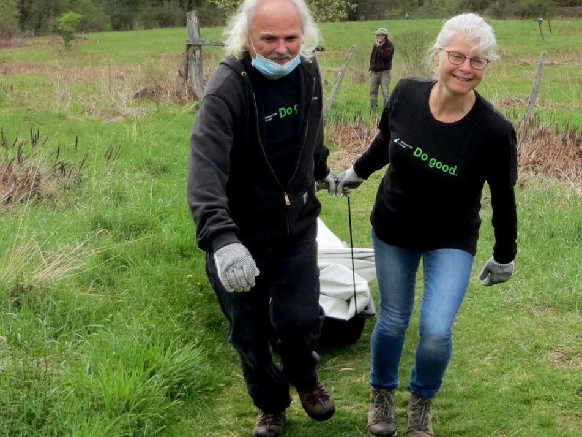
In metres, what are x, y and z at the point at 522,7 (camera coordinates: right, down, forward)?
(16.57, -15.02, 55.68)

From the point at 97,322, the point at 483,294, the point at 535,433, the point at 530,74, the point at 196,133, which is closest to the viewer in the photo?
the point at 196,133

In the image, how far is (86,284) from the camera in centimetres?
548

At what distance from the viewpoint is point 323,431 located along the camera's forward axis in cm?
405

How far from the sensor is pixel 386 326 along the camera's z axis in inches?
147

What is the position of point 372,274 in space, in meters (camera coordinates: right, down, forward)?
(0.60, 0.41, 5.75)

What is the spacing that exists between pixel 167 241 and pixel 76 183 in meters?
2.22

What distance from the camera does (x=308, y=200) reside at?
3.74m

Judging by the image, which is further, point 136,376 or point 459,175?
point 136,376

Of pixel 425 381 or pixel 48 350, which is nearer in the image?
pixel 425 381

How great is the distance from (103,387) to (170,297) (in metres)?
1.60

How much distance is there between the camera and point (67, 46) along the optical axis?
4053 centimetres

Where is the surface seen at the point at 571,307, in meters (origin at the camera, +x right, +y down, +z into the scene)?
(2.01, 0.64, 5.53)

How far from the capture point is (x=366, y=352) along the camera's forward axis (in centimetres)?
520

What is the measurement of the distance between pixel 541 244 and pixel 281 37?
425 cm

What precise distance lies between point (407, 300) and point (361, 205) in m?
5.41

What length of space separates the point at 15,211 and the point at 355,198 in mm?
3947

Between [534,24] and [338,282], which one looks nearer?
[338,282]

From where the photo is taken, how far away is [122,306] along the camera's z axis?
203 inches

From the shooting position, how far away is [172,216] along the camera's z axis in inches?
276

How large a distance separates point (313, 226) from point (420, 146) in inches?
25.1

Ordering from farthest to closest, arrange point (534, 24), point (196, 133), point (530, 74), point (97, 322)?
1. point (534, 24)
2. point (530, 74)
3. point (97, 322)
4. point (196, 133)

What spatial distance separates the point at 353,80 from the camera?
21.9 meters
